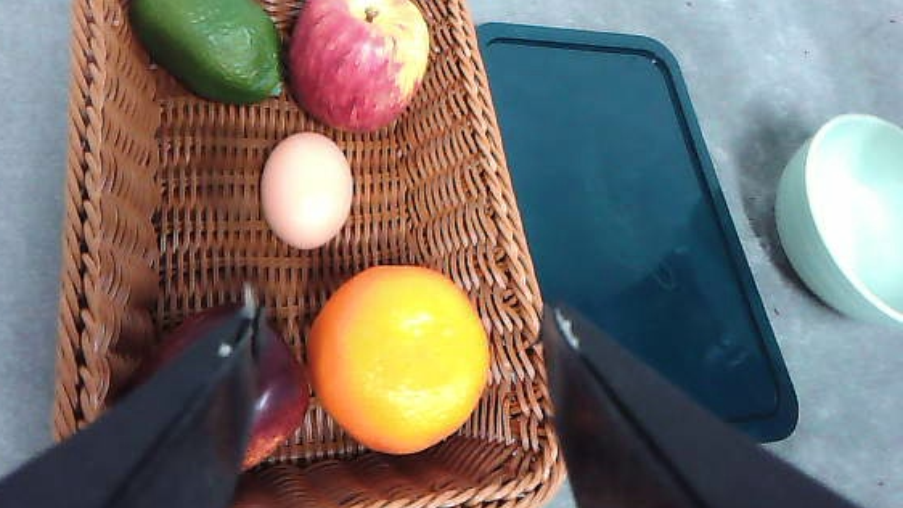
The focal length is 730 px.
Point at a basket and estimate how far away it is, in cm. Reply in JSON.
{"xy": [166, 232], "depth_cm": 34.4}
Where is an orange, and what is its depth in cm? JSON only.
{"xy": [397, 344], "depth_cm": 29.3}
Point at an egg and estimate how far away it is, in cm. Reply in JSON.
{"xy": [304, 180], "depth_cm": 33.8}
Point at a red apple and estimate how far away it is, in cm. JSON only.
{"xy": [359, 47], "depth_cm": 34.6}
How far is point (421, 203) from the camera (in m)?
0.39
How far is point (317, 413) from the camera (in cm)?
32.8
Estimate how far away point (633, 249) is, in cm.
43.9
